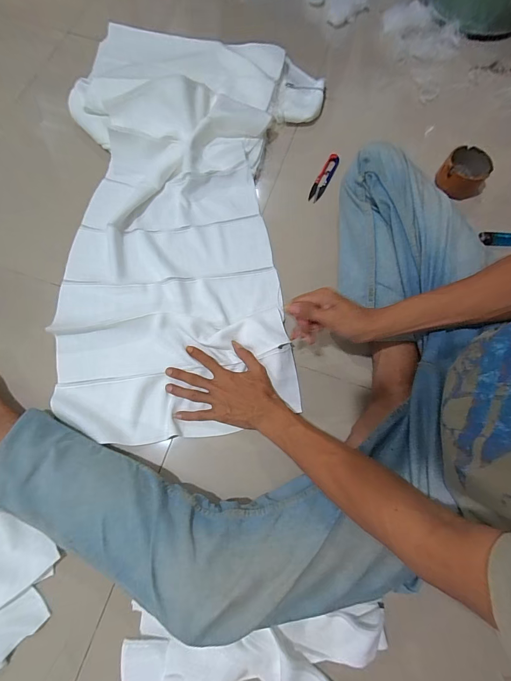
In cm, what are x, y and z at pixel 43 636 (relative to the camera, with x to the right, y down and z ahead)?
(-28.0, 39.2, 42.0)

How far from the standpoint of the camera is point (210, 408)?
490 mm

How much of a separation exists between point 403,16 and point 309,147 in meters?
0.491

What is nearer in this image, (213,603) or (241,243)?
(213,603)

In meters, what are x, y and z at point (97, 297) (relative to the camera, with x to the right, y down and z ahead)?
(-0.274, -0.074, 0.552)

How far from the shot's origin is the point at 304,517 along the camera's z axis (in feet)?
1.235

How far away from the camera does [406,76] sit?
0.754 meters

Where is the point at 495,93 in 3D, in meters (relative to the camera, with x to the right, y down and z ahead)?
(0.568, -0.585, 0.753)

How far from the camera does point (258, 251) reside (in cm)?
58.8

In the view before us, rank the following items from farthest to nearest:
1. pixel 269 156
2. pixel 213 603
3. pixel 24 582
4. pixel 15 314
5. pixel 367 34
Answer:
pixel 367 34, pixel 269 156, pixel 15 314, pixel 24 582, pixel 213 603

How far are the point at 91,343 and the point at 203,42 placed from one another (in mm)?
719

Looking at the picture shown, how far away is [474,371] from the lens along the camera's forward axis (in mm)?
360

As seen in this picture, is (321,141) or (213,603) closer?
(213,603)

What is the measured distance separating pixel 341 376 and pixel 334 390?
26mm

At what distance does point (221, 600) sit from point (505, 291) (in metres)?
0.470

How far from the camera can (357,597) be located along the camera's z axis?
1.176 feet

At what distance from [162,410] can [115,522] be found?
0.159 metres

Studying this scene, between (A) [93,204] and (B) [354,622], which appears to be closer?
(B) [354,622]

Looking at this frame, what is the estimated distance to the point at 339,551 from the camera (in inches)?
13.82

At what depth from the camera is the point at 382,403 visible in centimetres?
46.2

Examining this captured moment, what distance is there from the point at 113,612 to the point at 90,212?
655mm

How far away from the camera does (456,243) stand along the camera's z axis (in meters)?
0.479

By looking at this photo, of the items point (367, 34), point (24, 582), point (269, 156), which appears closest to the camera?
point (24, 582)
